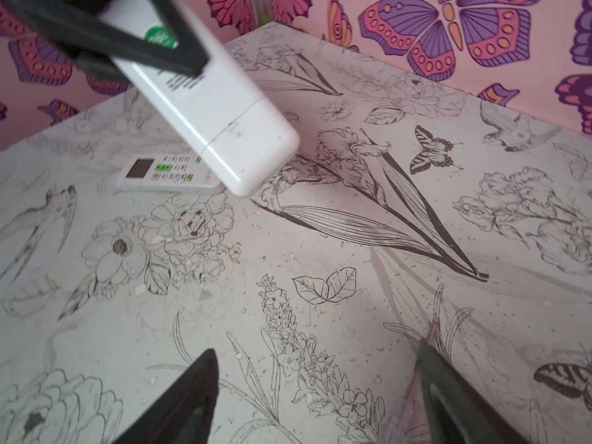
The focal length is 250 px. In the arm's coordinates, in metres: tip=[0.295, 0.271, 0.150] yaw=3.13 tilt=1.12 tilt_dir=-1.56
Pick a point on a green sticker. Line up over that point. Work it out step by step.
Green sticker: pixel (157, 34)
Where the gripper would land: (324, 396)
Error right in the image ≈ -0.085 m
Error up in the image ≈ 0.148 m
Image right, in the arm's axes = (cos(yaw), sin(yaw)) = (cos(3.13), sin(3.13)) = (-1.000, 0.012)
Image up, in the arm's axes = (-sin(yaw), cos(yaw)) = (-0.012, -1.000)
Move = error right × image right + error up × image up = -0.085 × (-1.000, 0.012) + 0.148 × (-0.012, -1.000) = (0.083, -0.149) m
Goal = tip + move = (0.295, 0.271) + (0.083, -0.149) = (0.378, 0.122) m
Length of the move = √(0.083² + (-0.149)²) = 0.171 m
Lined up before moving (within 0.02 m)? 0.171 ≥ 0.02, so no
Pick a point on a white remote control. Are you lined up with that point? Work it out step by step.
White remote control: pixel (152, 172)
Where the gripper would land: (324, 396)
Error right in the image ≈ -0.222 m
Error up in the image ≈ 0.236 m
Image right, in the arm's axes = (cos(yaw), sin(yaw)) = (cos(3.13), sin(3.13)) = (-1.000, 0.012)
Image up, in the arm's axes = (-sin(yaw), cos(yaw)) = (-0.012, -1.000)
Move = error right × image right + error up × image up = -0.222 × (-1.000, 0.012) + 0.236 × (-0.012, -1.000) = (0.219, -0.239) m
Goal = tip + move = (0.295, 0.271) + (0.219, -0.239) = (0.514, 0.032) m
Length of the move = √(0.219² + (-0.239)²) = 0.324 m
Lined up (within 0.02 m)? 0.324 ≥ 0.02, so no
